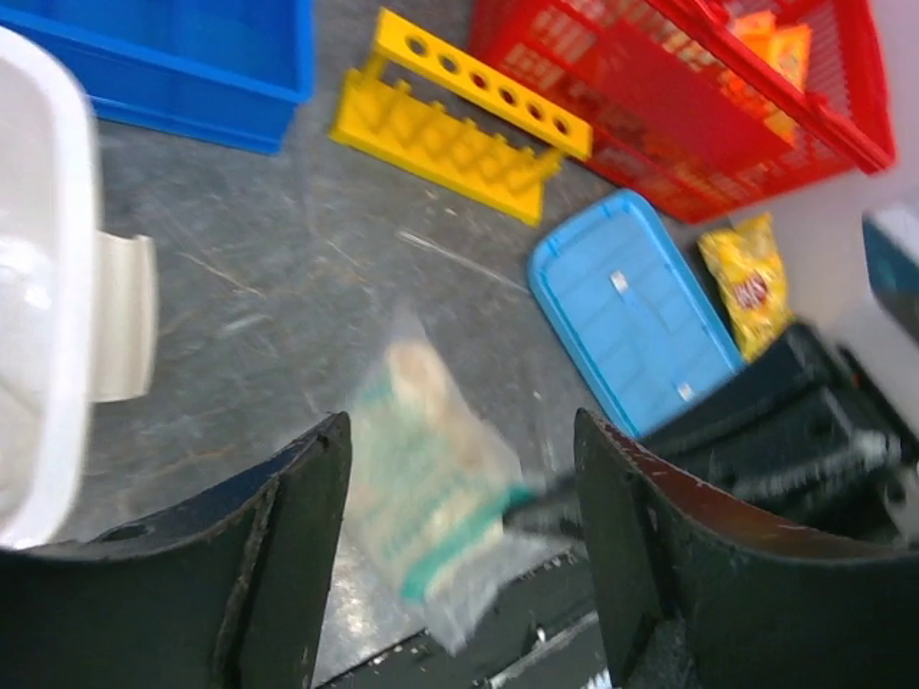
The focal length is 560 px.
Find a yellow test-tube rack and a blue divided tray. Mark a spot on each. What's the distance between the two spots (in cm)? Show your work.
Yellow test-tube rack: at (409, 132), depth ~ 54.4 cm
Blue divided tray: at (626, 307), depth ~ 65.6 cm
Difference in the image plane ~ 29.1 cm
Depth difference = 65.6 - 54.4 = 11.2 cm
Distance = sqrt(difference in the image plane**2 + depth difference**2) = sqrt(29.1**2 + 11.2**2) = 31.2 cm
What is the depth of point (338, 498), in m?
0.130
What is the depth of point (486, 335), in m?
0.552
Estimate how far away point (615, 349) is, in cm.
63.1
